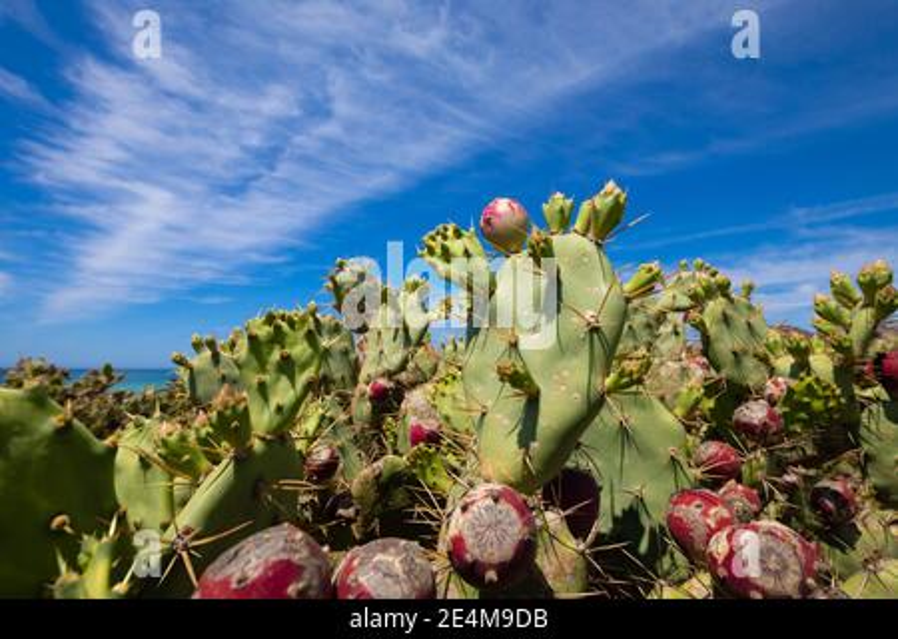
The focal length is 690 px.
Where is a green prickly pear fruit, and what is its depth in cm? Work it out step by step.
Position in the image: (601, 212)
Opposite edges: (585, 234), (619, 188)
Size in the image = sqrt((619 - 585)^2 + (234 - 188)^2) = 57 px
True size ≈ 3.8 cm
Depth = focal length * true size / size in the image = 690 * 3.8 / 57 = 46.0 cm
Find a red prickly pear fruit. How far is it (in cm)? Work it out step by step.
Position in the image: (270, 568)
Opposite edges: (200, 578), (328, 560)
Size in the image = sqrt((328 - 200)^2 + (578 - 560)^2) = 129 px
True size ≈ 5.7 cm
Depth = focal length * true size / size in the image = 690 * 5.7 / 129 = 30.5 cm
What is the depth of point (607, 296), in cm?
43.6
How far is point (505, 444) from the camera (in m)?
0.423
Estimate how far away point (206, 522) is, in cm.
35.4
